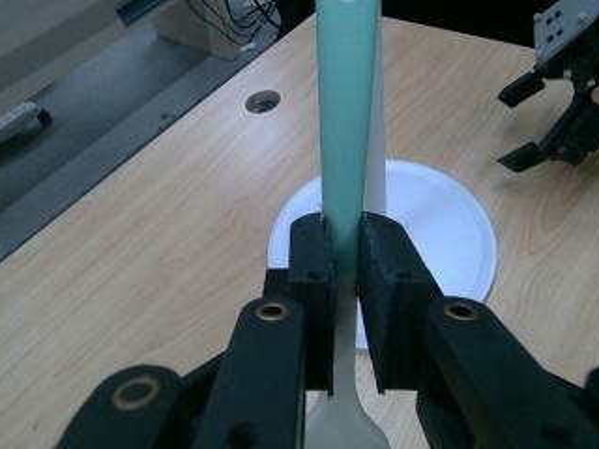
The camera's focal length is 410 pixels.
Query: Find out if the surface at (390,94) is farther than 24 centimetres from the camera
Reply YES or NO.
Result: YES
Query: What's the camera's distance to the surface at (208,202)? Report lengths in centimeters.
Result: 46.3 centimetres
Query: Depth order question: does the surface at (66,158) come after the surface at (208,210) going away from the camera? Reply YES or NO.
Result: YES
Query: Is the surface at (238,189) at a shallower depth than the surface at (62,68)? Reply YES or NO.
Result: YES
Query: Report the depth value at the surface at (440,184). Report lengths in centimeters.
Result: 40.6 centimetres
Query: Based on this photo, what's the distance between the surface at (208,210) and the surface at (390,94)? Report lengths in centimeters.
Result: 26.8 centimetres
